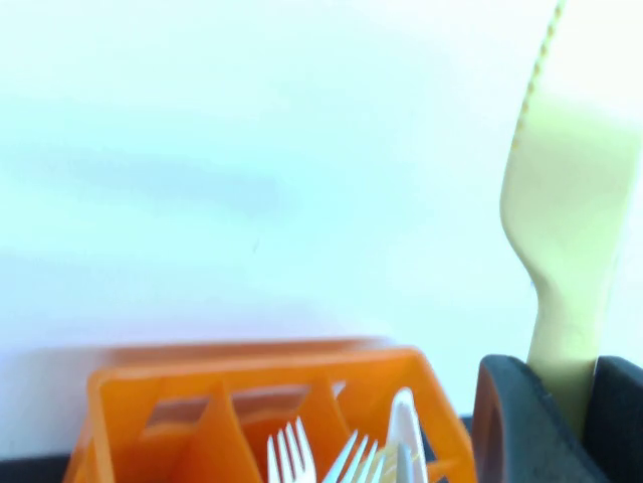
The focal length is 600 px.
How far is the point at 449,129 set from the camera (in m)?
0.34

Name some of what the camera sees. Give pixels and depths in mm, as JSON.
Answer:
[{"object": "serrated blade", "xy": [573, 191], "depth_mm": 107}]

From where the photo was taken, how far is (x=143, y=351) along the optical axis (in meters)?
0.38

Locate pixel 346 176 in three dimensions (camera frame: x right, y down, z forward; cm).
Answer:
(1.6, -4.2, 34.2)

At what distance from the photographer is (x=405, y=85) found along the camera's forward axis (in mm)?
320

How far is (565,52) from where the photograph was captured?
0.337 feet

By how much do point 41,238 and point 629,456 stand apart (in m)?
0.28

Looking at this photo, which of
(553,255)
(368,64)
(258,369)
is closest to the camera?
(553,255)

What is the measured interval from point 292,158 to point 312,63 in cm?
5.1

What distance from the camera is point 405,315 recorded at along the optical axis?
440 mm

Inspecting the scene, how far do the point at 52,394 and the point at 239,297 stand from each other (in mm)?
134

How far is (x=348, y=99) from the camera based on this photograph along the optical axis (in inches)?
12.42

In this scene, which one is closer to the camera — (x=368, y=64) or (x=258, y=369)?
(x=368, y=64)

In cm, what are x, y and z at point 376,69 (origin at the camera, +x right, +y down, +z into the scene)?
(3.0, -9.2, 31.0)

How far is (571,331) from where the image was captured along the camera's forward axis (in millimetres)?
110

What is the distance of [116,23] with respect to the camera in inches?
9.97

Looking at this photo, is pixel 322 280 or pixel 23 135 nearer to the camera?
pixel 23 135

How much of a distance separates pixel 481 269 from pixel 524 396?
0.35 m
